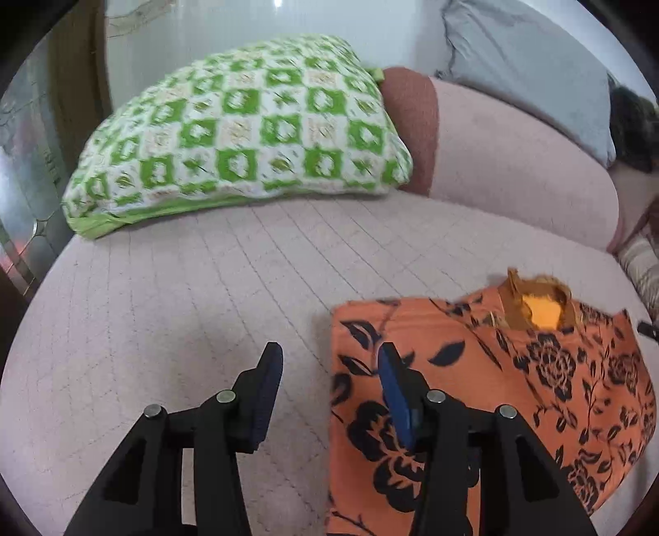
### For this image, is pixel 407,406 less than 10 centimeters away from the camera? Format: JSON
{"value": true}

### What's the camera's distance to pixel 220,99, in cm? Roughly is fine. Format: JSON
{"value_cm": 22}

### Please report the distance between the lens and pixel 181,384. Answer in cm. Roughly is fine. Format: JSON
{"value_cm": 16}

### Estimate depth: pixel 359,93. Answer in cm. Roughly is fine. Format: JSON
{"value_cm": 24}

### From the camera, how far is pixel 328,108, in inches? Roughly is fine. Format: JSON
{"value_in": 9}

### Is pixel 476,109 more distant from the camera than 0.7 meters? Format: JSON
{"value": false}

